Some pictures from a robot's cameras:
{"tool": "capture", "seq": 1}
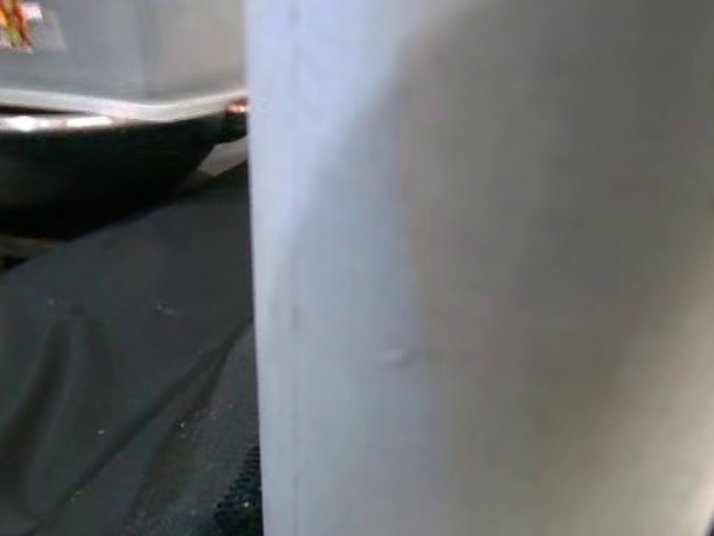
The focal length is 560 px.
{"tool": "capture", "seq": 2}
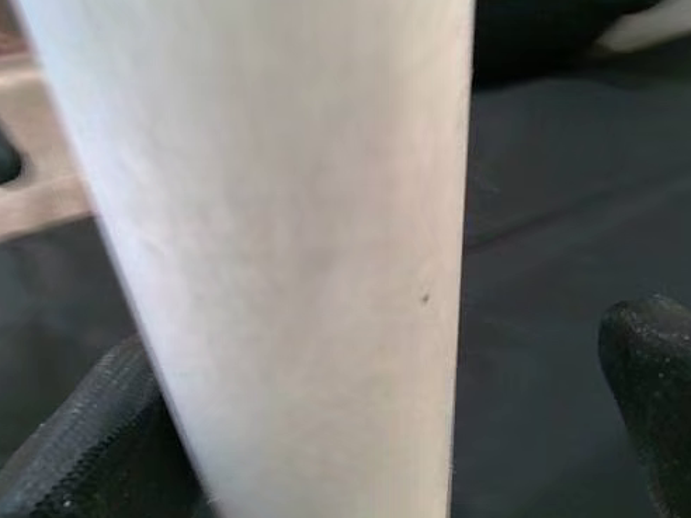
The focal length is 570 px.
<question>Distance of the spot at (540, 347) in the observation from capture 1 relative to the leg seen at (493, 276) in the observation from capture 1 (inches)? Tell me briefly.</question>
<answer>Approximately 0.3 inches.</answer>
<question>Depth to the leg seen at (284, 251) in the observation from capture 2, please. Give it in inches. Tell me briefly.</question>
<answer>Maybe 2.1 inches.</answer>
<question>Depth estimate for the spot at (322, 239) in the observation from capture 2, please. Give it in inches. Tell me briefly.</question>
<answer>About 2.1 inches from the camera.</answer>
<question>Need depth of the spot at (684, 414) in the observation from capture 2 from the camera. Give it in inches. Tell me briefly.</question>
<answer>About 2.8 inches from the camera.</answer>
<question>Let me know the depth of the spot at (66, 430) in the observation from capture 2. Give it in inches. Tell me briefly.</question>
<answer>Roughly 2.6 inches.</answer>
